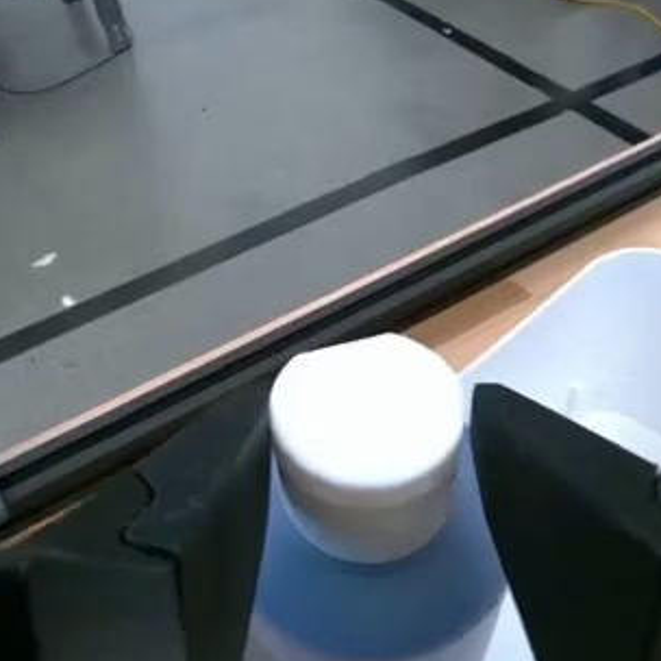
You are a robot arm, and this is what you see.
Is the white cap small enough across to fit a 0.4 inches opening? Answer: No
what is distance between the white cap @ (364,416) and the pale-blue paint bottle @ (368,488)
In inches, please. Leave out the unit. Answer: 0.4
